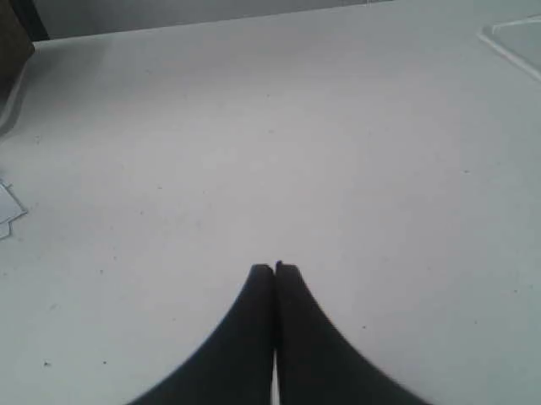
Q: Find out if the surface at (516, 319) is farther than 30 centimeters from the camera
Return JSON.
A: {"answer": false}
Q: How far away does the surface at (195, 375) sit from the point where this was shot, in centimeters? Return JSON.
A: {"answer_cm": 6.6}
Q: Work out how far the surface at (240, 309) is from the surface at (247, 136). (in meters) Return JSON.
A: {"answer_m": 0.336}
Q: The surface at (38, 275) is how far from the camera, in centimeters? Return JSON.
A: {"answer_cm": 30.3}
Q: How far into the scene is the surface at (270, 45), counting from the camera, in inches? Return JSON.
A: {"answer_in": 23.1}
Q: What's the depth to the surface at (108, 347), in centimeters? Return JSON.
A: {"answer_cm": 25.6}
